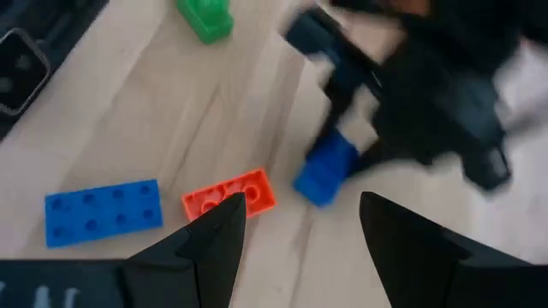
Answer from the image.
### If the wrist camera were rolled a half turn about its viewing axis before the shot, which side of the orange block @ (261, 196) would the flat blue block @ (102, 210) appear on, right or left?
right

### If the photo were cut vertically halfway between the orange block @ (261, 196) and the flat blue block @ (102, 210), would the orange block @ (261, 196) be on the right or left piece?
right

